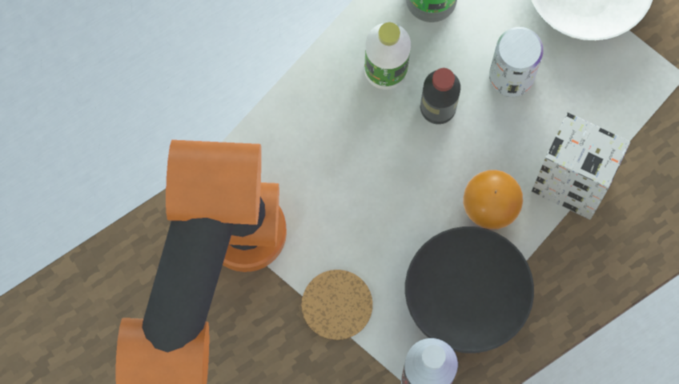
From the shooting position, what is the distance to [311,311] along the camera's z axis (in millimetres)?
2560

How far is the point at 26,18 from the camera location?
3.653 m

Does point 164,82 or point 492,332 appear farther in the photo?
point 164,82

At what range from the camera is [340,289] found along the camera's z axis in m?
2.568

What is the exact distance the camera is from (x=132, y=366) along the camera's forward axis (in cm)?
200.4

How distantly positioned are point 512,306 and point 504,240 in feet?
0.304

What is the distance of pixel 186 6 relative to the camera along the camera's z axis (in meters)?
3.662

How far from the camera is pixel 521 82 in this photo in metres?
2.580

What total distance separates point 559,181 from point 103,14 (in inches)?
56.34

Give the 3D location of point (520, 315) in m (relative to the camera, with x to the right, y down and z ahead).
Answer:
(0.250, 0.172, 2.537)

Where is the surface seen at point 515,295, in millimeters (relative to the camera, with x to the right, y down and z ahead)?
(246, 145, 2556)

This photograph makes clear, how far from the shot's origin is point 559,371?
136.93 inches

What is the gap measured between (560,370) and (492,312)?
957 millimetres

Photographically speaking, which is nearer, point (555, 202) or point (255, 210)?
point (255, 210)

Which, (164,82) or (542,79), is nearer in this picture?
(542,79)

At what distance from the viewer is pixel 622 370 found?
3479mm

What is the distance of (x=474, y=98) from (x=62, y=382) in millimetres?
713
